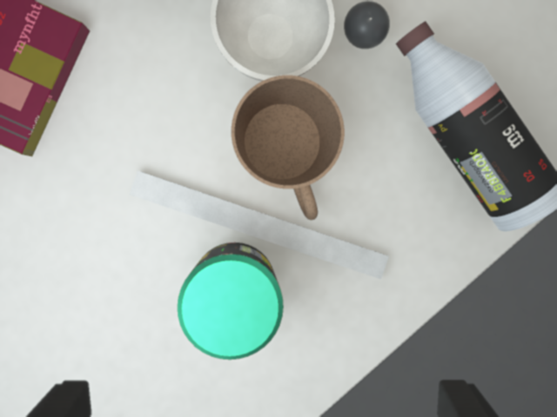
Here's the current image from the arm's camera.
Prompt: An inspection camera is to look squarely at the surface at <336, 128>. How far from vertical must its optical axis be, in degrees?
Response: 84 degrees.

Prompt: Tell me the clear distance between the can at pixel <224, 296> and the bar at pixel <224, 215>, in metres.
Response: 0.01 m.

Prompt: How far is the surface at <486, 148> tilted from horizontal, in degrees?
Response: 28 degrees.

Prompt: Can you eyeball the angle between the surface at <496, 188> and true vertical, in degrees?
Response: 40 degrees.

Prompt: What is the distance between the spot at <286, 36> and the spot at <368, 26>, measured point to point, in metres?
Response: 0.07 m.

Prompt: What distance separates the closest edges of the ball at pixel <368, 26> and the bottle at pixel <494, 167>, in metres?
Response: 0.01 m.

